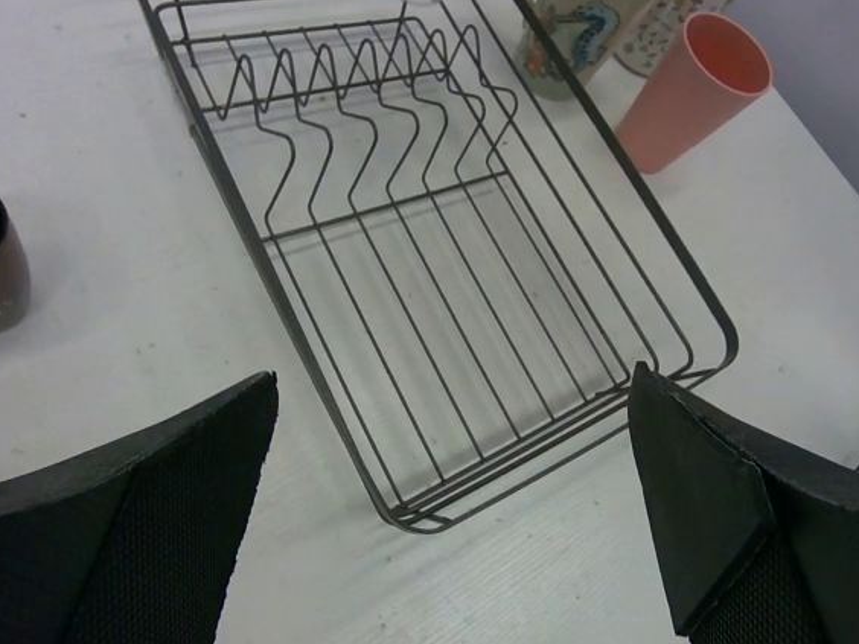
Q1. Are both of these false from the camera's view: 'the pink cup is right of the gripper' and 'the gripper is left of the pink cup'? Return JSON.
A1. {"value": "no"}

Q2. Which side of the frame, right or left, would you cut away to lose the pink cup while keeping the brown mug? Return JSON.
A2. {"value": "right"}

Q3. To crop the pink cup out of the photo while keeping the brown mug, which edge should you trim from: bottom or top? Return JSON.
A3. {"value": "top"}

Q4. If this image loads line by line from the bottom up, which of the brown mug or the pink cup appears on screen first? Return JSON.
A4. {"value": "the brown mug"}

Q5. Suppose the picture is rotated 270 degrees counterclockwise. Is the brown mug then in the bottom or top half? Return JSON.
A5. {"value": "top"}

